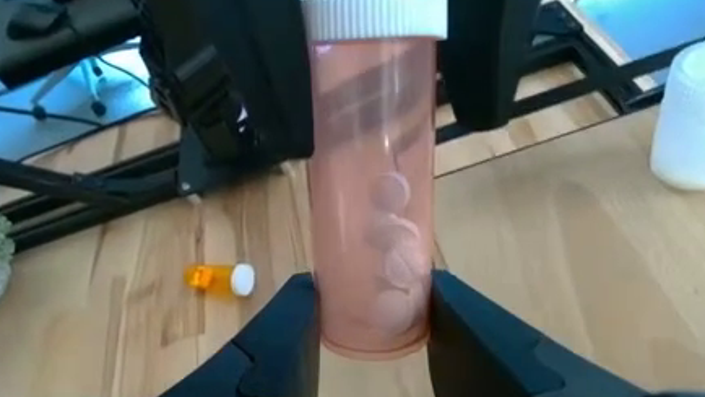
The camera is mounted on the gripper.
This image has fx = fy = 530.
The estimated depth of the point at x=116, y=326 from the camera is 47.9 cm.
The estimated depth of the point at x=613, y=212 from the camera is 25.4 cm.
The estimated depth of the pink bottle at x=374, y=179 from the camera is 9.0 cm.
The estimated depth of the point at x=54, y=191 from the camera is 53.1 cm.
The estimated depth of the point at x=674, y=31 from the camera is 171.5 cm.
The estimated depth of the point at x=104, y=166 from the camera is 64.3 cm.
